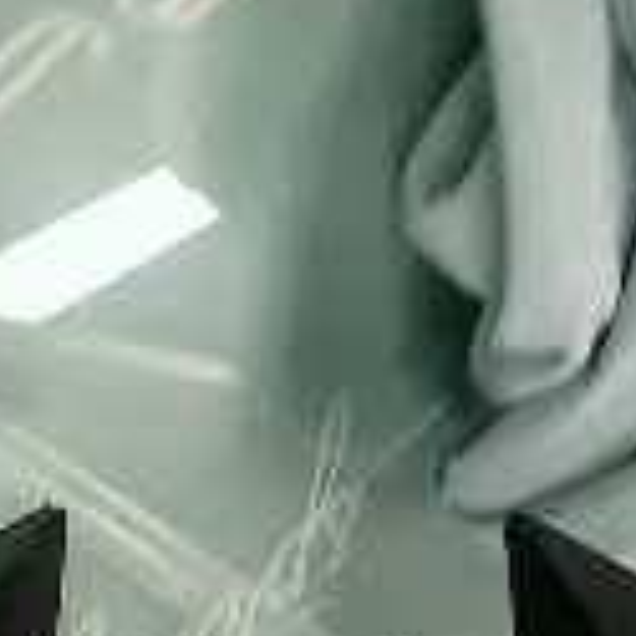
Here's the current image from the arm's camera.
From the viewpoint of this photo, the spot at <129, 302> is 7 inches away.
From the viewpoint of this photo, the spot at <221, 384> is 8 inches away.
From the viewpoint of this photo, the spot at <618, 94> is 8 inches away.
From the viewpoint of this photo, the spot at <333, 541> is 10 inches away.
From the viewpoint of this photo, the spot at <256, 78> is 7 inches away.
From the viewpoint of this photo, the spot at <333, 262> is 9 inches away.
